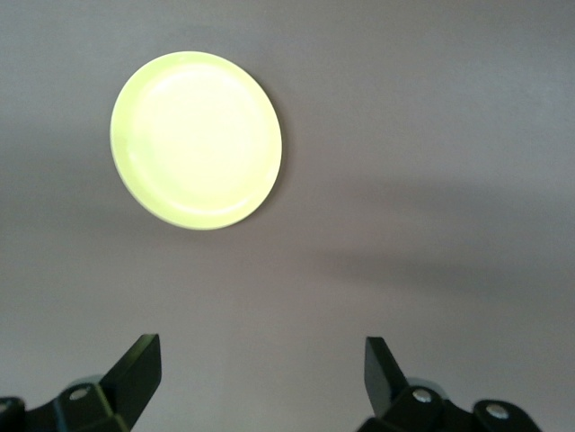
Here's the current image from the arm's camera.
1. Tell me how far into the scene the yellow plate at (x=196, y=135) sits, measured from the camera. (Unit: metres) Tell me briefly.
From the lens, the yellow plate at (x=196, y=135) is about 0.379 metres away.
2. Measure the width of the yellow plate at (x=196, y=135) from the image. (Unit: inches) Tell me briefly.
The physical width of the yellow plate at (x=196, y=135) comes out to 7.2 inches.
